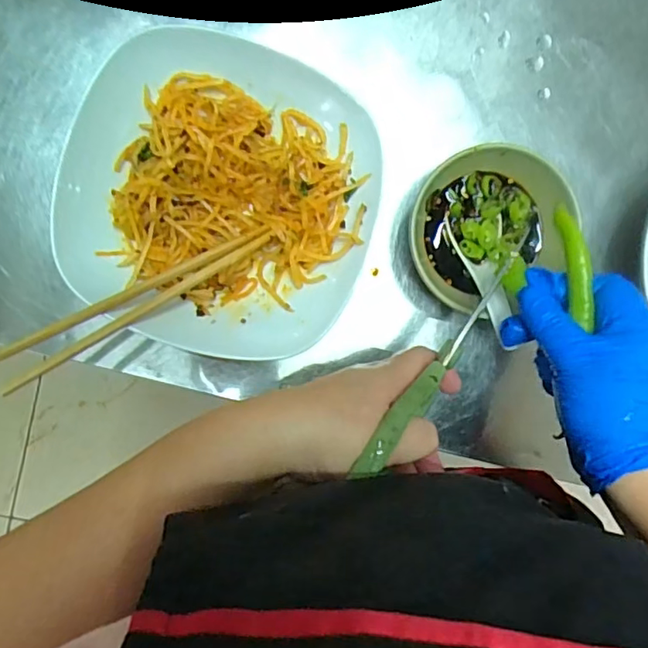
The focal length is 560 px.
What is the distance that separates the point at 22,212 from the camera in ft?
1.292

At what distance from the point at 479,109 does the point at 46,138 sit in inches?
12.50

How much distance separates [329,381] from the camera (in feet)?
0.971

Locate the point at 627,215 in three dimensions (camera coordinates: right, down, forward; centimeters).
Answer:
(23.5, -8.4, 43.5)

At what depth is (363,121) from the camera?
366 millimetres

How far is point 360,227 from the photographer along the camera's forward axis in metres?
0.376

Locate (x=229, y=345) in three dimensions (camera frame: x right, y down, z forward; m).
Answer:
(-0.062, 0.014, 0.369)

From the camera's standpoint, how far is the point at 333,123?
1.238 feet

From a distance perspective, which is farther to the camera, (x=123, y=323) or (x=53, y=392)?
(x=53, y=392)

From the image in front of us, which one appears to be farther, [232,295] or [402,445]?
[232,295]

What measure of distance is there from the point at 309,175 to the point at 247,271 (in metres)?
0.080

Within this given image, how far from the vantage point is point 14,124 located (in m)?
0.388

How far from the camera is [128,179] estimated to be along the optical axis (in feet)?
1.220

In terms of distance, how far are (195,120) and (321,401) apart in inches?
8.39

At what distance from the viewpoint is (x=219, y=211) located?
15.39 inches

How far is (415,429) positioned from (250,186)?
0.661 ft

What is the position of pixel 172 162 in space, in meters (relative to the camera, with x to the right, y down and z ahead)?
(-0.100, -0.107, 0.369)

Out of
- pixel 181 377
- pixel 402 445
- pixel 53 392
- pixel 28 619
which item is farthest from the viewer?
pixel 53 392

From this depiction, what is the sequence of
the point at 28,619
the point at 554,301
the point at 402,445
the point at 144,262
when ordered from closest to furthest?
the point at 28,619
the point at 402,445
the point at 554,301
the point at 144,262

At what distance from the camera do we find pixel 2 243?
0.393 meters

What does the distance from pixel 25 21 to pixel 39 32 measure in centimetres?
1.1

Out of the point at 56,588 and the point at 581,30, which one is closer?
the point at 56,588

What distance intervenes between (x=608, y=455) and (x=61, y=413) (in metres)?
1.139
